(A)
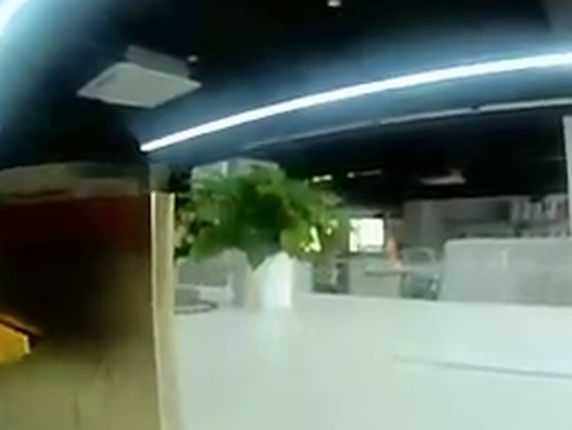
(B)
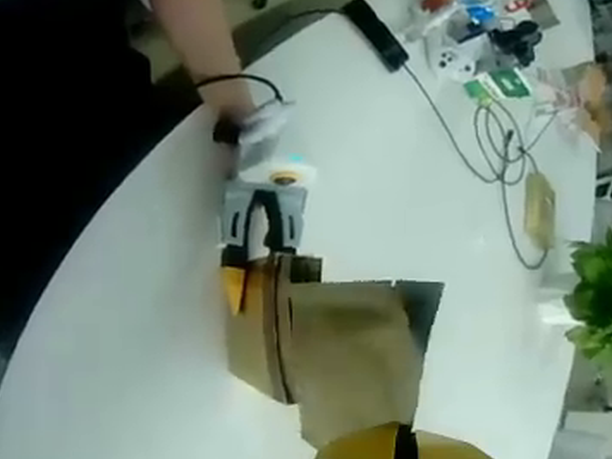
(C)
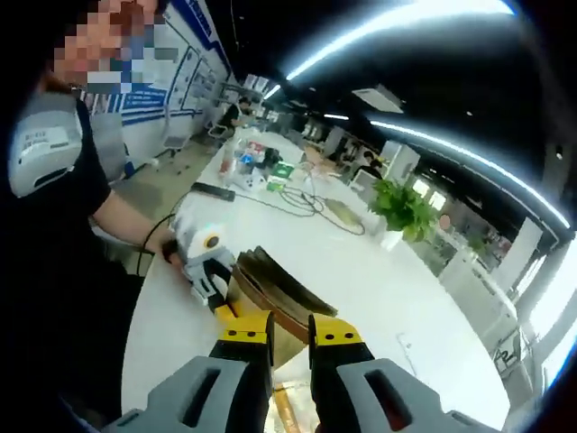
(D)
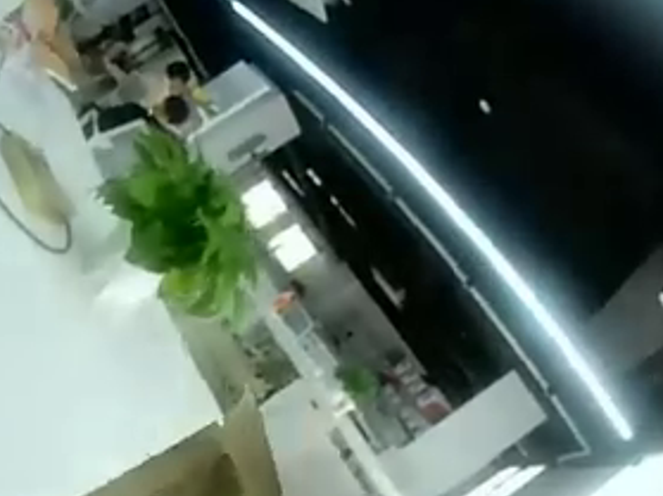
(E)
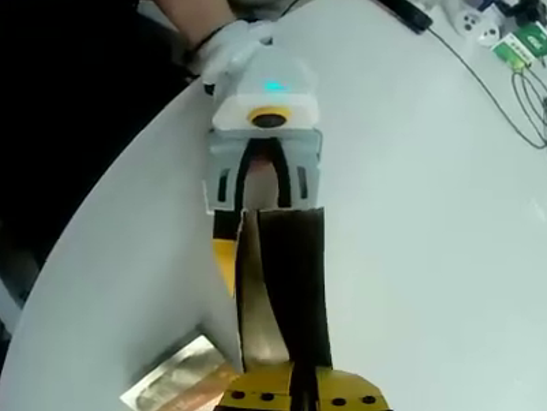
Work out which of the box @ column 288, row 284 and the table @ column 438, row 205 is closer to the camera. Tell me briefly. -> The box is the nearer one.
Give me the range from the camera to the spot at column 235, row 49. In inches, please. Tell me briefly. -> Close to 6.5 inches.
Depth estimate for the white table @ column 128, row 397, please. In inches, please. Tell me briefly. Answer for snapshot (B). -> It's about 13.2 inches away.
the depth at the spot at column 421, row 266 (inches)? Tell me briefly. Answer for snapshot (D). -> I'd say 239.0 inches.
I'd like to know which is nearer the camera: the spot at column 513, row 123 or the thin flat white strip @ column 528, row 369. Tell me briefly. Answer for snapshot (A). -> The thin flat white strip @ column 528, row 369 sits closer.
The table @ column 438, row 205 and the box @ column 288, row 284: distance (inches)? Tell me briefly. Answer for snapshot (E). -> Close to 11.4 inches.
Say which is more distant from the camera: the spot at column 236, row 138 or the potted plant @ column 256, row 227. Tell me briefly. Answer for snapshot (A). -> It would be the spot at column 236, row 138.
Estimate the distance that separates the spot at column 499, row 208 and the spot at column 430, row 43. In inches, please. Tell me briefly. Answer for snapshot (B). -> About 16.3 inches.
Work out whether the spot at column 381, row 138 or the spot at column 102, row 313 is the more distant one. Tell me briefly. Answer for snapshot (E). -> Farther: the spot at column 381, row 138
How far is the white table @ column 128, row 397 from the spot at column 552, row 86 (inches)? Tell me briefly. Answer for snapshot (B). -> They're about 58.7 inches apart.
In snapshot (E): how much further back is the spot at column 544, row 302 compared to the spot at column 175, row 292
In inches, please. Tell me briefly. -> Something like 2.7 inches.
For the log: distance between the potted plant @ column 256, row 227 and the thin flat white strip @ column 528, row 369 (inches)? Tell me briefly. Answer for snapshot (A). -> About 24.9 inches apart.
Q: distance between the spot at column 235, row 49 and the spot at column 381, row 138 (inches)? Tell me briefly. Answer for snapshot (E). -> I'd say 8.8 inches.
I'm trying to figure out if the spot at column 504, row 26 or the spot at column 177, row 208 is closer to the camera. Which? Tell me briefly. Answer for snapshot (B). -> the spot at column 177, row 208
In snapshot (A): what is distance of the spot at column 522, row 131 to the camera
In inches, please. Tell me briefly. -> Its depth is about 198.5 inches.
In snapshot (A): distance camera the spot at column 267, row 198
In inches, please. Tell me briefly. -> Close to 37.2 inches.
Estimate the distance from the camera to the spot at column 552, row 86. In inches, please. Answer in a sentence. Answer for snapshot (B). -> The camera is 41.6 inches from the spot at column 552, row 86.
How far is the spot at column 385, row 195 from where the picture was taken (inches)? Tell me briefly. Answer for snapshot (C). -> I'd say 29.2 inches.
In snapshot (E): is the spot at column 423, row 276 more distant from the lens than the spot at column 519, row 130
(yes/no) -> no
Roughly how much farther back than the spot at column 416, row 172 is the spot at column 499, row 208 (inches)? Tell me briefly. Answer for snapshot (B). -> I'd say 5.2 inches.
